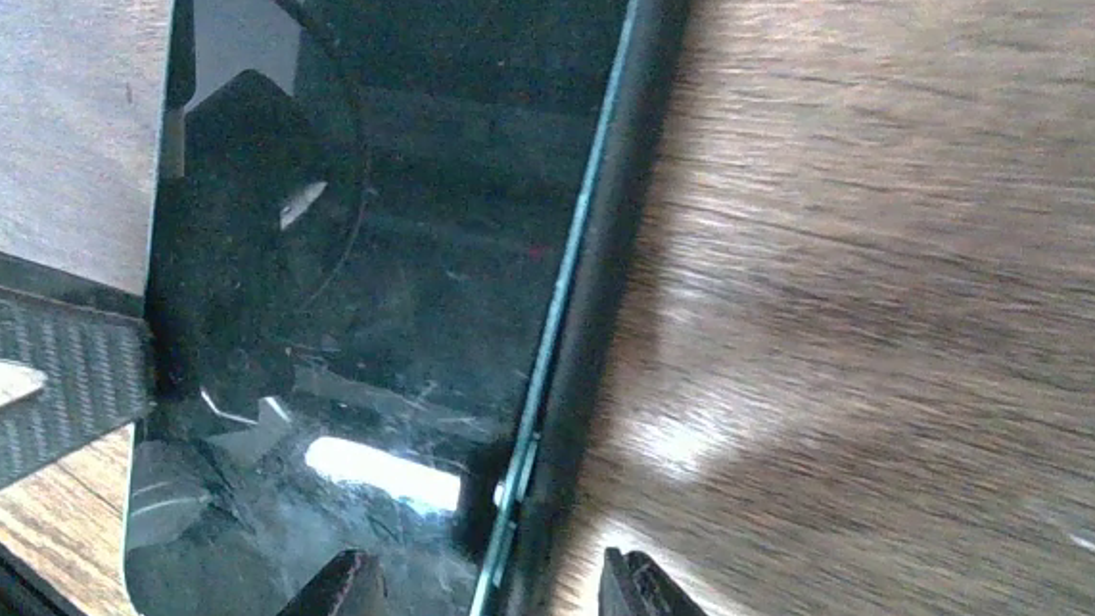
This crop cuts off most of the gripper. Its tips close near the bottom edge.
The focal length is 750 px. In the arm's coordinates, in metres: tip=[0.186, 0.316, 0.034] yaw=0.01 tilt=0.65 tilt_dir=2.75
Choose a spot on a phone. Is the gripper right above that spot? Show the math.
Phone: pixel (420, 62)
Going straight down, the gripper lands at: (528, 568)
Offset right in the image ≈ -0.015 m
Offset up in the image ≈ 0.067 m
Image right, in the arm's axes = (cos(yaw), sin(yaw)) = (cos(0.01), sin(0.01)) = (1.000, 0.010)
Image up, in the arm's axes = (-sin(yaw), cos(yaw)) = (-0.010, 1.000)
Move = offset right * image right + offset up * image up = -0.015 * (1.000, 0.010) + 0.067 * (-0.010, 1.000) = (-0.016, 0.067) m
Goal = tip + move = (0.186, 0.316) + (-0.016, 0.067) = (0.170, 0.383) m
Length of the move = sqrt((-0.016)^2 + 0.067^2) = 0.069 m
Lined up (within 0.02 m)? 0.069 >= 0.02, so no
